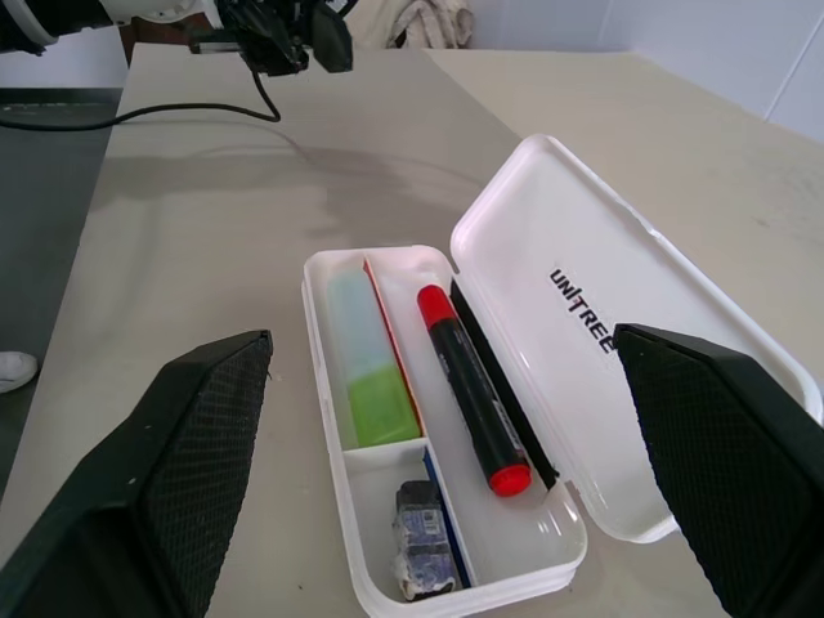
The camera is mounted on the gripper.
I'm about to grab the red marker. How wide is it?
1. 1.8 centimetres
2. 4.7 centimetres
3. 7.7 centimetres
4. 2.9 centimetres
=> 1. 1.8 centimetres
